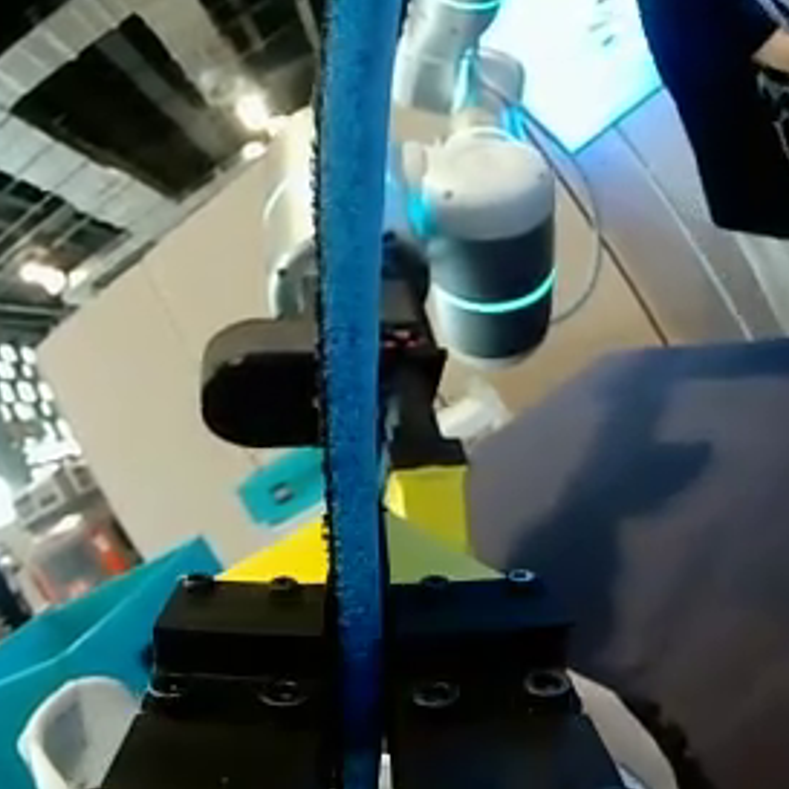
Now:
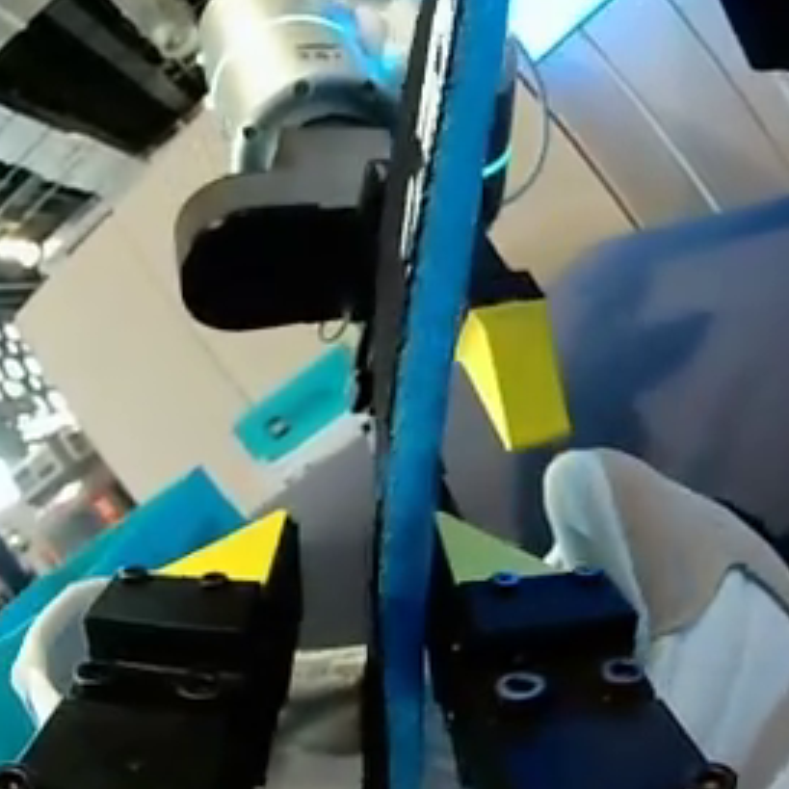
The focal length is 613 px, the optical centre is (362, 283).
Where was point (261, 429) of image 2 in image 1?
[265, 493]
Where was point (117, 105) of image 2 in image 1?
[157, 146]
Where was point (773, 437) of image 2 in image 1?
[734, 586]
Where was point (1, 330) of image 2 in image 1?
[18, 352]
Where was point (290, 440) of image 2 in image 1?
[292, 507]
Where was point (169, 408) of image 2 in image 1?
[177, 457]
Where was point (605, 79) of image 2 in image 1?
[638, 179]
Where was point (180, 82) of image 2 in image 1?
[221, 130]
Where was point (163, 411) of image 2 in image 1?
[171, 459]
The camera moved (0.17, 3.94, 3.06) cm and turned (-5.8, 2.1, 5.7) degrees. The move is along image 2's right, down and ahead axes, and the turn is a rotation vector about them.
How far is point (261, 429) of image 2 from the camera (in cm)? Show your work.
In image 1: (265, 493)
Lens distortion: too large to triangulate
Estimated depth ≈ 171.2 cm
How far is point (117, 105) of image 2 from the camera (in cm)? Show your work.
In image 1: (157, 146)
Lens distortion: too large to triangulate
Estimated depth ≈ 666.1 cm
